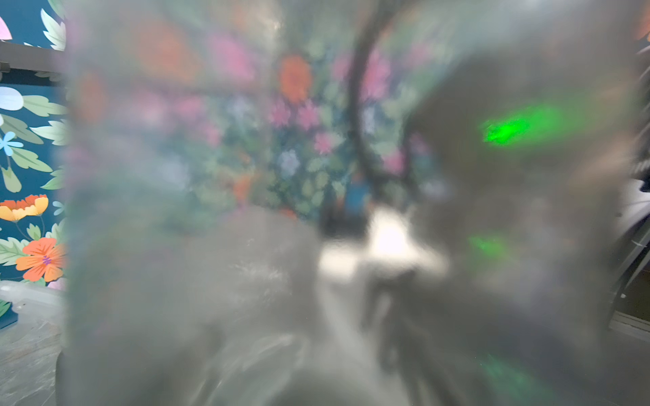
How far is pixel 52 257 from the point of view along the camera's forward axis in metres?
0.46

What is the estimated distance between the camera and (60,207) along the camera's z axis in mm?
452
